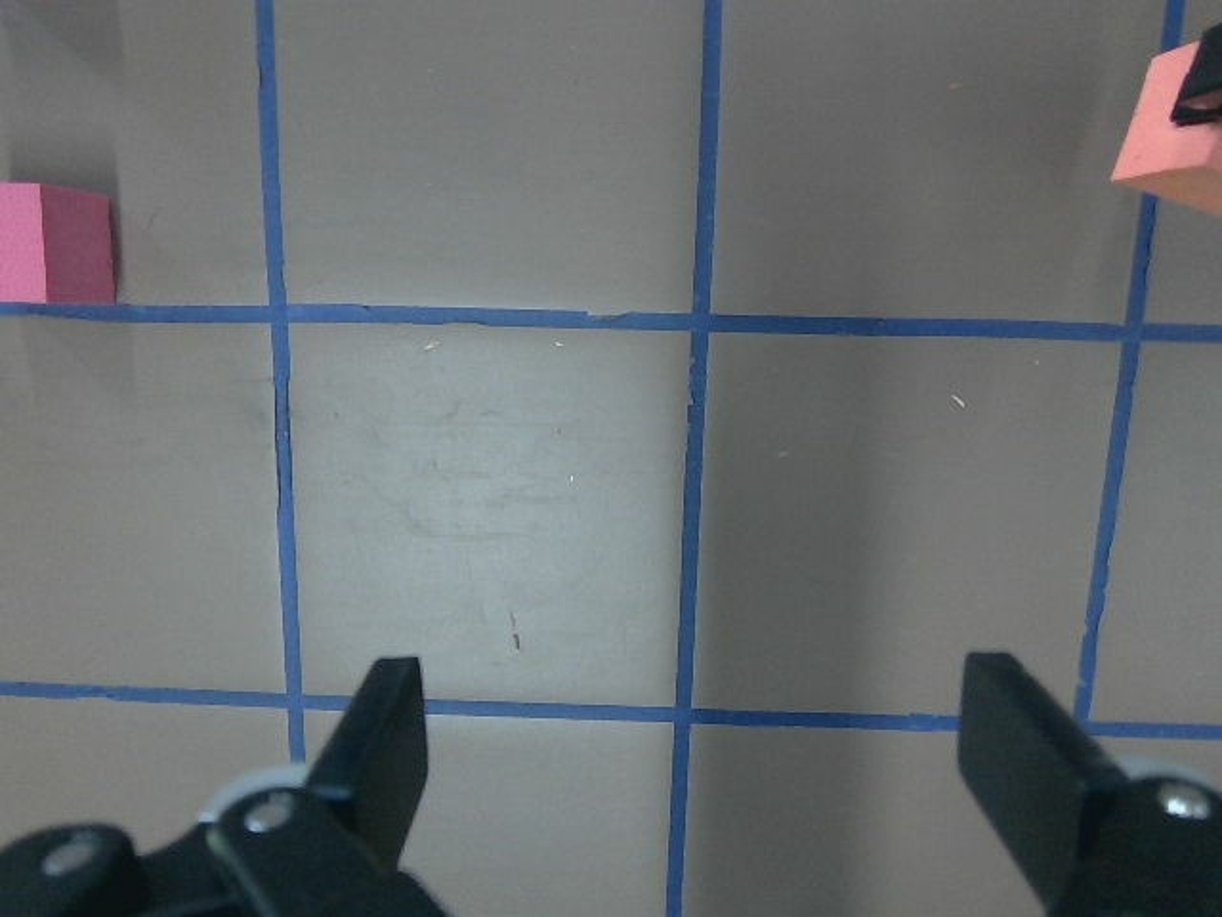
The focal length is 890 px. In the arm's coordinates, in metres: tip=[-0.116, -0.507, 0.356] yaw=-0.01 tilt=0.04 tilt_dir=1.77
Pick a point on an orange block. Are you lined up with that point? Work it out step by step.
Orange block: at (1169, 161)
Going straight down, the gripper lands at: (666, 421)
Error right in the picture ≈ 0.184 m
Error up in the picture ≈ 0.114 m
Picture right, in the arm's axes = (cos(yaw), sin(yaw)) = (cos(-0.01), sin(-0.01)) = (1.000, -0.010)
Picture up, in the arm's axes = (-sin(yaw), cos(yaw)) = (0.010, 1.000)
Move = error right · picture right + error up · picture up = 0.184 · (1.000, -0.010) + 0.114 · (0.010, 1.000) = (0.185, 0.112) m
Goal = tip + move = (-0.116, -0.507) + (0.185, 0.112) = (0.069, -0.395) m
Length of the move = √(0.185² + 0.112²) = 0.216 m
Lined up (within 0.02 m)? 0.216 ≥ 0.02, so no
